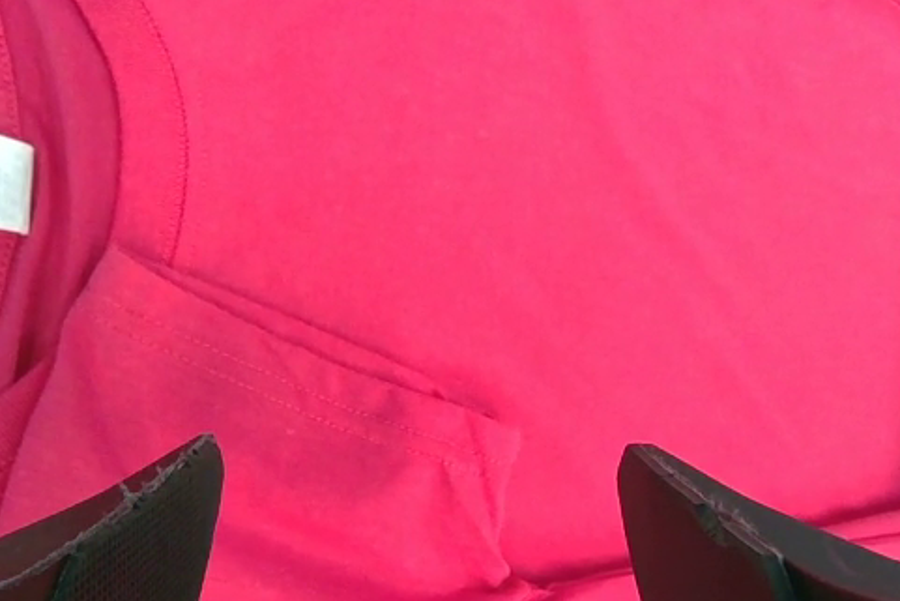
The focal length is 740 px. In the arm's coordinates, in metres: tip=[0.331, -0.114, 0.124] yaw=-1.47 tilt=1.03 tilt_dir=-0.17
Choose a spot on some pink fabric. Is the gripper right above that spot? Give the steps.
Pink fabric: pixel (435, 210)
Spot straight below the gripper: (299, 451)
Error right in the picture ≈ 0.049 m
Error up in the picture ≈ 0.089 m
Picture right, in the arm's axes = (cos(yaw), sin(yaw)) = (cos(-1.47), sin(-1.47)) = (0.101, -0.995)
Picture up, in the arm's axes = (-sin(yaw), cos(yaw)) = (0.995, 0.101)
Move = error right · picture right + error up · picture up = 0.049 · (0.101, -0.995) + 0.089 · (0.995, 0.101) = (0.094, -0.040) m
Goal = tip + move = (0.331, -0.114) + (0.094, -0.040) = (0.425, -0.154) m
Length of the move = √(0.094² + (-0.040)²) = 0.102 m
Lined up (within 0.02 m)? 0.102 ≥ 0.02, so no
